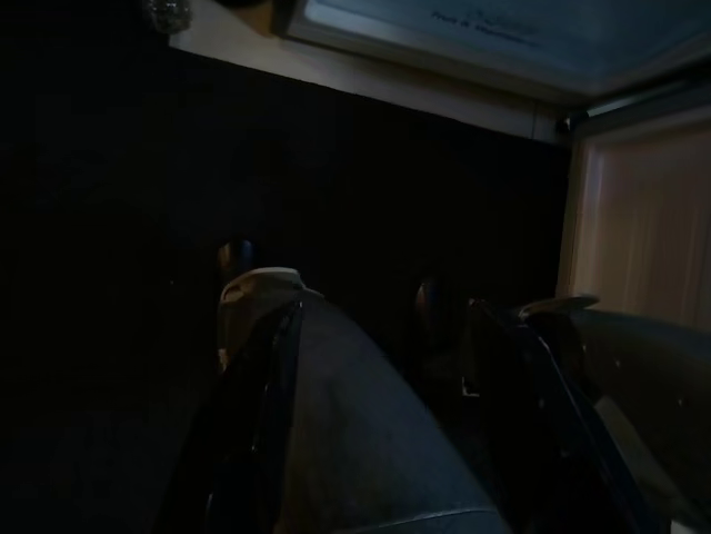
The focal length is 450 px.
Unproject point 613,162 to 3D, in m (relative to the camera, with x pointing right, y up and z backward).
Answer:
(0.378, 0.153, -0.670)

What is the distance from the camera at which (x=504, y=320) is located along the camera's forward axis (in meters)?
0.094

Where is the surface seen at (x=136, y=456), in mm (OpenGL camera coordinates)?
(-301, -257, -607)

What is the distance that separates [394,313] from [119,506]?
0.461 meters

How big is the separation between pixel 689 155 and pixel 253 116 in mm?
566

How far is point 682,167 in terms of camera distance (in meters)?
0.572

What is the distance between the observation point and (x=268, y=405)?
0.077 metres

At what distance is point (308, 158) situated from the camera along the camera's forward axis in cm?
64.8

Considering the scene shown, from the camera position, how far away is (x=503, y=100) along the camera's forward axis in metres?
0.726

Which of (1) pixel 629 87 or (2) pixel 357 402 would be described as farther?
(1) pixel 629 87

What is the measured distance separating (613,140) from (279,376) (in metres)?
0.713

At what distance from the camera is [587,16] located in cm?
54.8

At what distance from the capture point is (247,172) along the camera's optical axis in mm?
626

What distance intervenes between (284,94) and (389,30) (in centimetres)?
16.4

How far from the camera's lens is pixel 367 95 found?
0.665 metres

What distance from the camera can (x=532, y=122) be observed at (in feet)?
2.436

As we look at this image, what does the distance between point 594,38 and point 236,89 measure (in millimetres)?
478

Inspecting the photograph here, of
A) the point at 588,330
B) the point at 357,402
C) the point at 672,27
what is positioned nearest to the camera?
the point at 357,402

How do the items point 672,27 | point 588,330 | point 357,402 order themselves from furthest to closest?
point 672,27, point 588,330, point 357,402

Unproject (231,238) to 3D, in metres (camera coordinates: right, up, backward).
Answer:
(-0.176, 0.038, -0.626)

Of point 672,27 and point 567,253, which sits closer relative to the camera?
point 672,27

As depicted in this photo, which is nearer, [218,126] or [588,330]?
[588,330]

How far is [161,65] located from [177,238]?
22.6 centimetres
